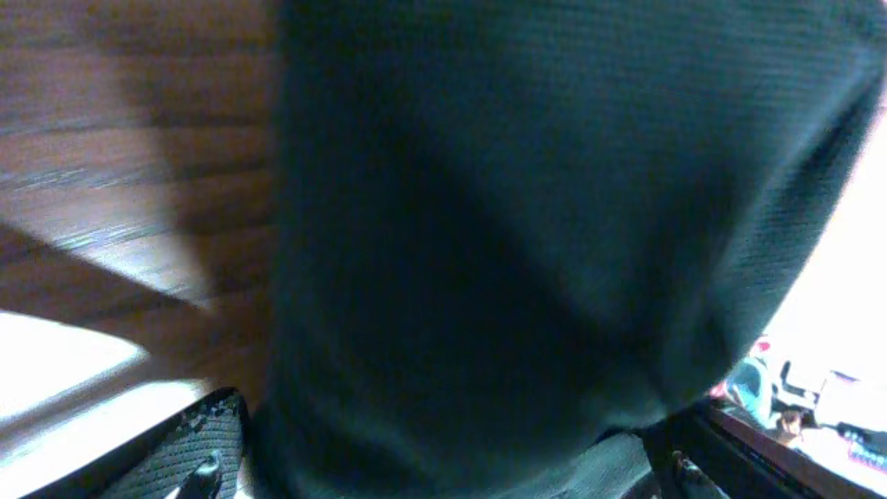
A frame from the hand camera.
Q1. How far left or right should I steer the arm to line up with the navy garment at (568, 160)?
(a) 2.0 centimeters to the right
(b) 2.0 centimeters to the left
A1. a

Q2. how much up/down does the arm need to go, in the gripper frame, to face the navy garment at (568, 160) straight on
(a) 5.4 centimeters up
(b) 5.4 centimeters down
A2. a

